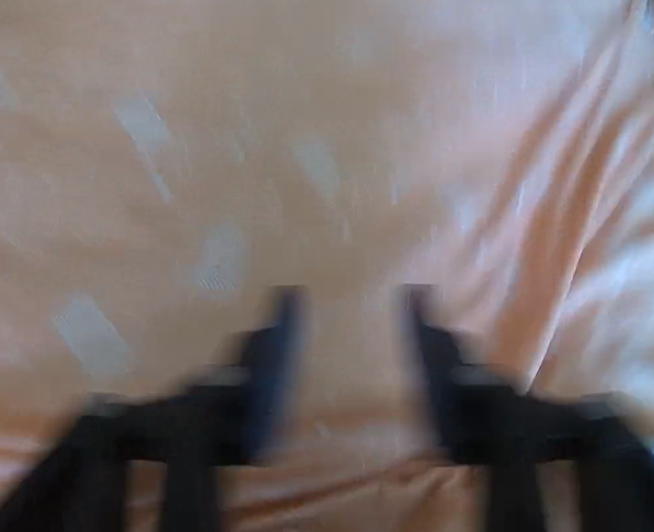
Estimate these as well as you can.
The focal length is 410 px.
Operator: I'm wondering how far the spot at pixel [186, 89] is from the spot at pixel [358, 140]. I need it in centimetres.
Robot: Roughly 9.0 centimetres in a straight line.
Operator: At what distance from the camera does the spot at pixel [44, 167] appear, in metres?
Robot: Close to 0.149 metres.
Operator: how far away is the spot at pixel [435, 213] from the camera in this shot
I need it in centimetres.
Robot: About 21.0 centimetres.
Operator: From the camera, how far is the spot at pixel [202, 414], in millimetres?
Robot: The camera is 74 millimetres from the spot at pixel [202, 414].
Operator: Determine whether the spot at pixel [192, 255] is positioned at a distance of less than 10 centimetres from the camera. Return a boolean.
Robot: False
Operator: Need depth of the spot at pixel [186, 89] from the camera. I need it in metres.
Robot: It's roughly 0.172 metres from the lens.
